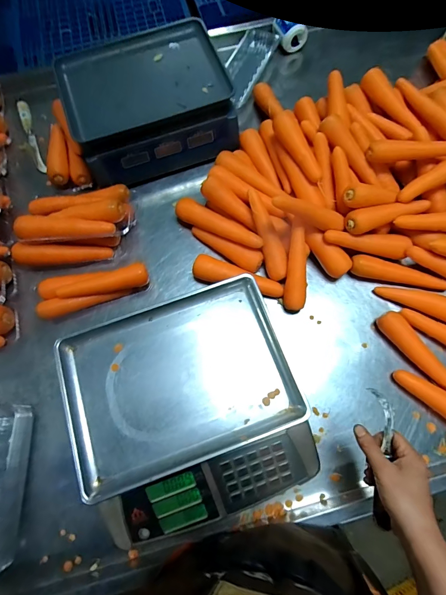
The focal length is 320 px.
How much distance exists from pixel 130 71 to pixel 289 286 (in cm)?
56.0

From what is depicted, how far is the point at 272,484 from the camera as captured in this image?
49.8 cm

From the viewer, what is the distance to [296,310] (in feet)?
2.049

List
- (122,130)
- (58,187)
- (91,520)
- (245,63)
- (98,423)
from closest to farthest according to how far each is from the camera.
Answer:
(98,423)
(91,520)
(122,130)
(58,187)
(245,63)

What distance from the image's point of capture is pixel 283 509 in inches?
20.82

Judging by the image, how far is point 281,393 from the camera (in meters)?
0.481

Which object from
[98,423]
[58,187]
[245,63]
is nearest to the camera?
[98,423]

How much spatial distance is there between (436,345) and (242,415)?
0.418 metres

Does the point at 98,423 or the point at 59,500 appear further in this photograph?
the point at 59,500

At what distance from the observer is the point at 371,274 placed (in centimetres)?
62.6

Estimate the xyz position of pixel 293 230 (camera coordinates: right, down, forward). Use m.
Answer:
(0.133, -0.126, 0.597)

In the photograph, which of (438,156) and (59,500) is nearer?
(59,500)

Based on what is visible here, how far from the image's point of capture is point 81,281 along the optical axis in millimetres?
615

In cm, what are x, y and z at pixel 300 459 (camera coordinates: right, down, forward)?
(12.1, 25.5, 49.8)

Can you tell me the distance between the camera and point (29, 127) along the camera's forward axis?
77.4cm

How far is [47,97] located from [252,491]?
3.221 ft

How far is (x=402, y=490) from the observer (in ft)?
1.227

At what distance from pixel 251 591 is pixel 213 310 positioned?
0.345 meters

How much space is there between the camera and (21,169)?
2.531 ft

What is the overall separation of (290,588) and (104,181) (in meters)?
0.728

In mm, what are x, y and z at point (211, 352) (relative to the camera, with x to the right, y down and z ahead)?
(-18, 89, 507)

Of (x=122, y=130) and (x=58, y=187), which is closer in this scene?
(x=122, y=130)

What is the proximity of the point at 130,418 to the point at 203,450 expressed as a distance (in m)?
0.120
